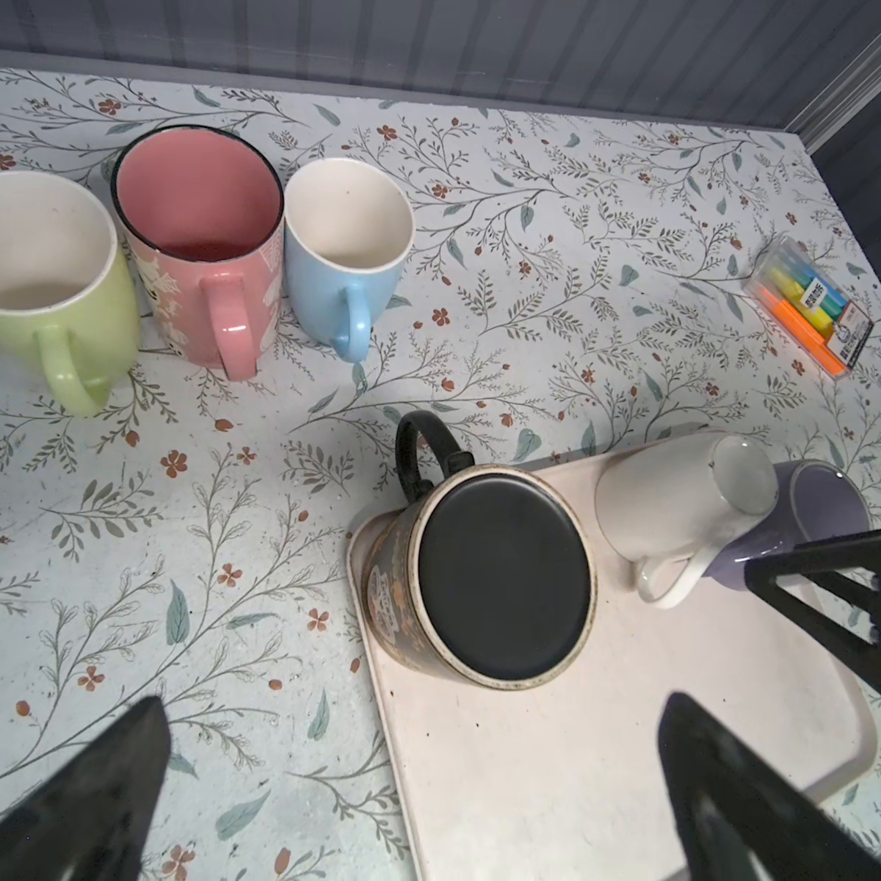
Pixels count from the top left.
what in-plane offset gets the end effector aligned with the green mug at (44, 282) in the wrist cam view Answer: 230 mm to the left; 32 mm up
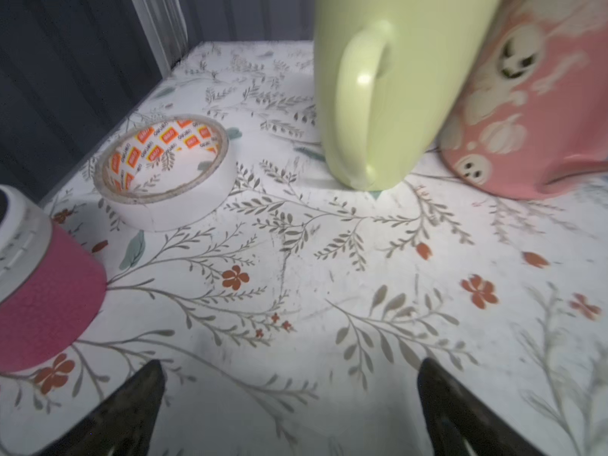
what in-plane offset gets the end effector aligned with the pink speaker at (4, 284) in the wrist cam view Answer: 106 mm to the left; 28 mm up
